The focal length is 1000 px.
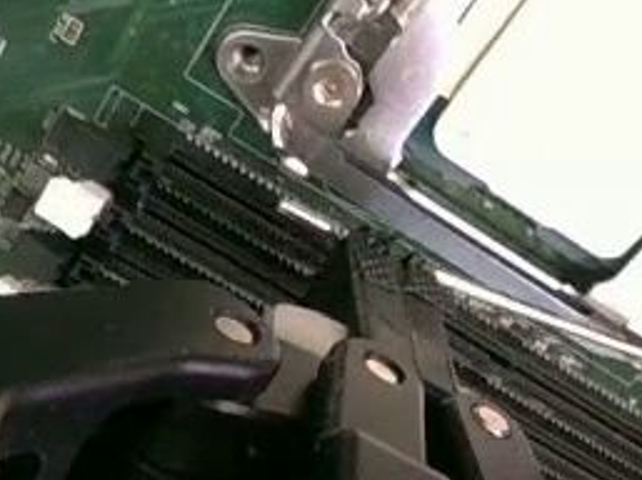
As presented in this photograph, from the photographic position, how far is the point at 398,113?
0.151 m

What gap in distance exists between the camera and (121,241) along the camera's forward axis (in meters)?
0.164

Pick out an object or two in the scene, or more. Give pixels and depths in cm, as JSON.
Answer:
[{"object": "locking lever", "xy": [573, 318], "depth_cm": 17.3}]

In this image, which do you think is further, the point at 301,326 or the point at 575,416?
the point at 575,416

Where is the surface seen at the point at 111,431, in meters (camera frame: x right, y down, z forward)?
(-0.022, 0.020, 0.102)

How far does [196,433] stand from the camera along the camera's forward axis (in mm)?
104

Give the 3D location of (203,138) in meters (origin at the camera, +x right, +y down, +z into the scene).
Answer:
(-0.019, -0.016, 0.163)

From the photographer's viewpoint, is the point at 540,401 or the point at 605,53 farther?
the point at 540,401

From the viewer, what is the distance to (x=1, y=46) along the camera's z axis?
0.516 ft

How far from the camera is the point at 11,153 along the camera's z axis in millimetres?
165

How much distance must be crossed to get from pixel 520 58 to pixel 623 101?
0.055ft

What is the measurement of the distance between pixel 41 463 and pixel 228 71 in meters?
0.083

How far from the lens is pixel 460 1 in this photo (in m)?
0.145

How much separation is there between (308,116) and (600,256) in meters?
0.052

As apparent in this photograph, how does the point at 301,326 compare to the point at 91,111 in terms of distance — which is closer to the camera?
the point at 301,326

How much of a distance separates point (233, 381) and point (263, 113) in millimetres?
65

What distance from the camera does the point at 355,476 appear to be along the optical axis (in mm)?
90

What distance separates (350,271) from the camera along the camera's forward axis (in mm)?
144
